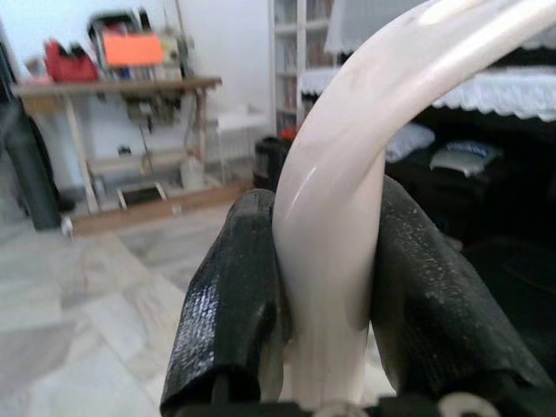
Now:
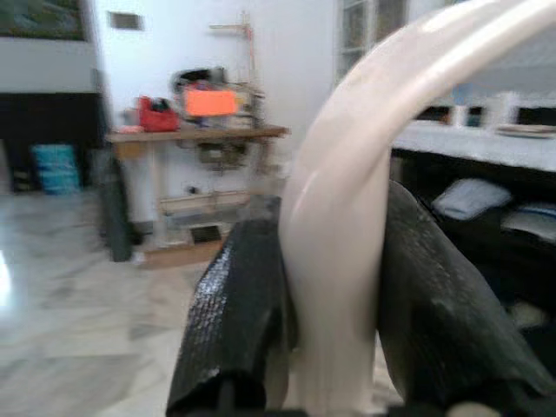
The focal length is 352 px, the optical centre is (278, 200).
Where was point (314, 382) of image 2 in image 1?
moved
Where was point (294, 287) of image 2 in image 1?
on the gripper
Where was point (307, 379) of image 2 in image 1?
moved
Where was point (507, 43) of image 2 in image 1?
moved
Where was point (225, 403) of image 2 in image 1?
on the gripper
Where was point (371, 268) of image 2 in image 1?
on the gripper
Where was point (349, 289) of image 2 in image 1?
on the gripper
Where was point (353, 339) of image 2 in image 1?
on the gripper
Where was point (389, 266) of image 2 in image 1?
on the gripper
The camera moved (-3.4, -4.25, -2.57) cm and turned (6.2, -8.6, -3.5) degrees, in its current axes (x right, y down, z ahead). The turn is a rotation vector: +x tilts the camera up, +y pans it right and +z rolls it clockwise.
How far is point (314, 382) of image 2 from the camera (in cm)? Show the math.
Match in image 1: it moved, so can't triangulate
Depth ≈ 8.0 cm
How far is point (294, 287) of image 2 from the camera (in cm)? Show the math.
Match in image 1: it moves with the camera, so can't triangulate
Depth ≈ 7.0 cm
